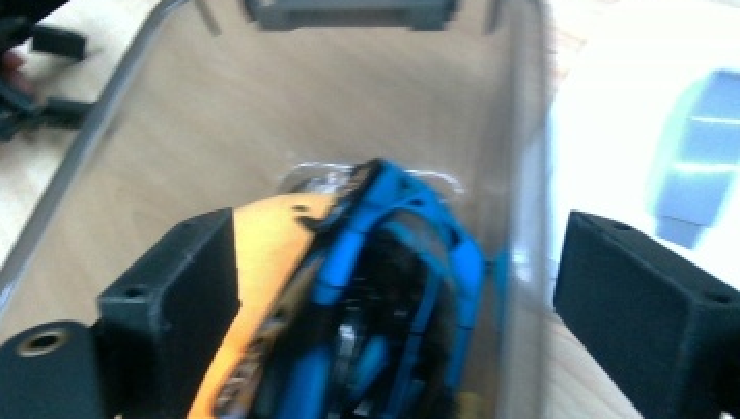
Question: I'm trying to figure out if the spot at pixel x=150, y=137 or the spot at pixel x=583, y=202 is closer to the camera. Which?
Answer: Closer: the spot at pixel x=150, y=137

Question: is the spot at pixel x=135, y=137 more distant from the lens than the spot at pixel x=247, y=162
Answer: no

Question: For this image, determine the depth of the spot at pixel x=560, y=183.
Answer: It's roughly 27.0 cm from the lens.

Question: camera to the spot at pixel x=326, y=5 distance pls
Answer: I'd estimate 20.8 cm.

